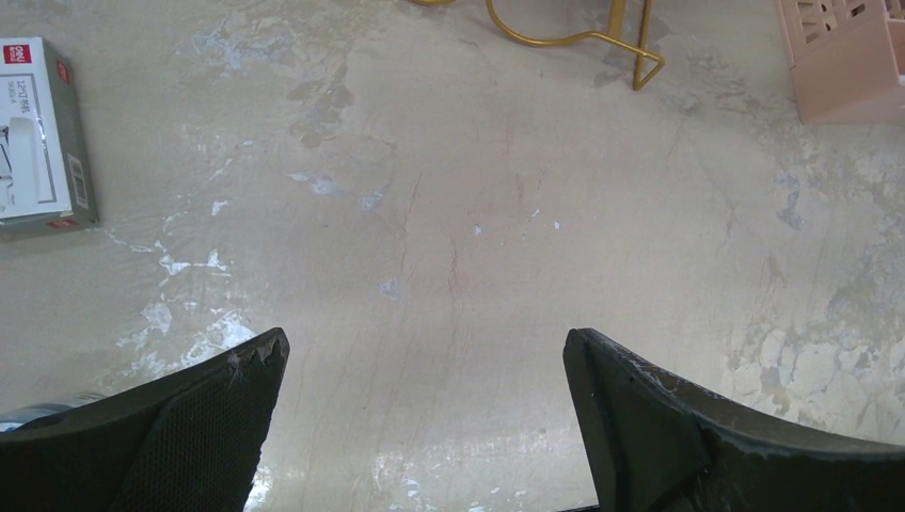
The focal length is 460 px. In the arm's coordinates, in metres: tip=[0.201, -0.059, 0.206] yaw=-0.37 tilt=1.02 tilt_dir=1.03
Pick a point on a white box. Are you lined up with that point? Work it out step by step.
White box: pixel (43, 140)
Spot straight below the gripper: (374, 336)
Offset right in the image ≈ -0.199 m
Offset up in the image ≈ 0.110 m
Image right, in the arm's axes = (cos(yaw), sin(yaw)) = (cos(-0.37), sin(-0.37)) = (0.932, -0.362)
Image up, in the arm's axes = (-sin(yaw), cos(yaw)) = (0.362, 0.932)
Move = offset right × image right + offset up × image up = -0.199 × (0.932, -0.362) + 0.110 × (0.362, 0.932) = (-0.146, 0.175) m
New position = tip + move = (0.201, -0.059) + (-0.146, 0.175) = (0.055, 0.116) m
Length of the move = √((-0.146)² + 0.175²) = 0.228 m
Lined up (within 0.02 m)? 0.228 ≥ 0.02, so no
